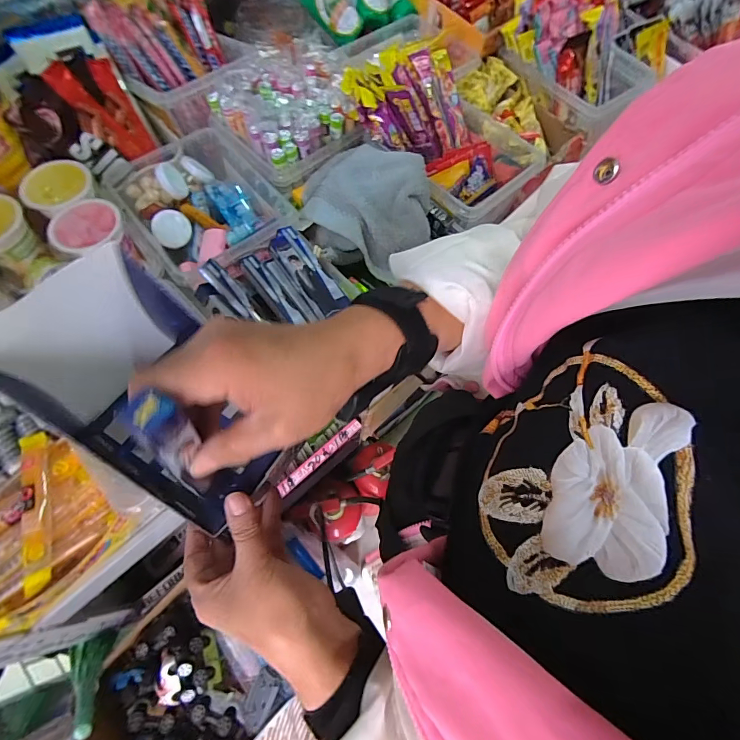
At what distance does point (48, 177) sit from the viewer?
0.45m

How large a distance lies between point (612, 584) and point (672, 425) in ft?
0.22

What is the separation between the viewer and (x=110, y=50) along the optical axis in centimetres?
52.5

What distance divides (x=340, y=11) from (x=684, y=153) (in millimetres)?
662

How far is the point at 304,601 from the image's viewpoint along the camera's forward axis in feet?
0.88

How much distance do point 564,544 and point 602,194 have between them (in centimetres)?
15.8

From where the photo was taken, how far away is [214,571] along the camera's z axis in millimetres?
291

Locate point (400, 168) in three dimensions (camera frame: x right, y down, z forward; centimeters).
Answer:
(3.4, -22.6, 45.5)

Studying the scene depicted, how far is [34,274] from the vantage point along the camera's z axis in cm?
42.8

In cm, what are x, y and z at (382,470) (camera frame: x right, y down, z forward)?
(2.8, 23.3, 94.2)

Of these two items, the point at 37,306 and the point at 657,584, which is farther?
the point at 37,306

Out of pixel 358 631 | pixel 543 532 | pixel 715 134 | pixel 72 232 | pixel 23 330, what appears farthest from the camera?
pixel 72 232

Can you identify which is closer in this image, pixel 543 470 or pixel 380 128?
pixel 543 470

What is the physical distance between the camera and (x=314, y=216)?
49.6 cm

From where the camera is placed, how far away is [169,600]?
0.62m

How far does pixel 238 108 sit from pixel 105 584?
22.95 inches

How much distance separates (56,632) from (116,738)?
9.65 inches

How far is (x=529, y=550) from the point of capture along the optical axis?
19.4cm

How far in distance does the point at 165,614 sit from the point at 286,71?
0.79 meters

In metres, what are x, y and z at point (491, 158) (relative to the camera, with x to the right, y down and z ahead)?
(0.175, -0.305, 0.585)

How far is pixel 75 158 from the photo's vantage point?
0.48 m

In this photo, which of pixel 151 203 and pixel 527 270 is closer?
pixel 527 270

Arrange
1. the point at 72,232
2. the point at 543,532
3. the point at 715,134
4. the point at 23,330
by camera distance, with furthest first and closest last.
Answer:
the point at 72,232
the point at 23,330
the point at 543,532
the point at 715,134
